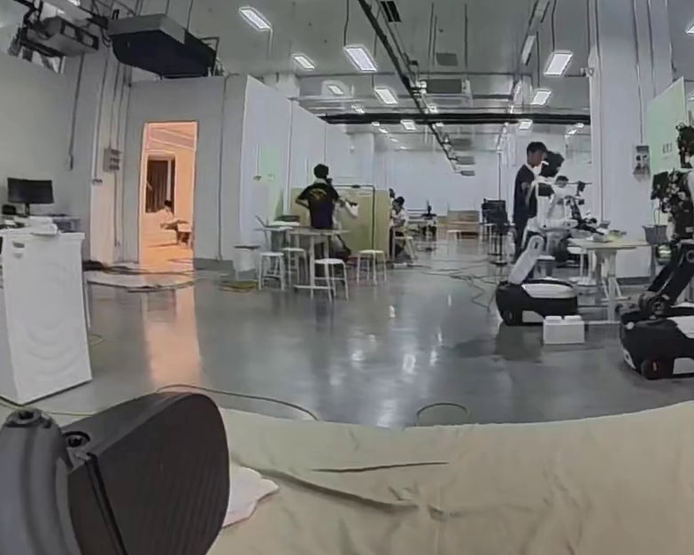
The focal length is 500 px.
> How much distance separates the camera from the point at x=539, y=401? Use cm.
About 252.8 cm
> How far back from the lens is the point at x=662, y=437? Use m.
About 0.973 m
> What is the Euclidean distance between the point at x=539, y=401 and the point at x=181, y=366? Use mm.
About 2280 mm
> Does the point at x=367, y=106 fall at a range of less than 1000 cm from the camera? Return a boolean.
True
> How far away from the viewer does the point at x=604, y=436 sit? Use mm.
About 1049 mm
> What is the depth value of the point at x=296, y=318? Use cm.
About 488.3 cm
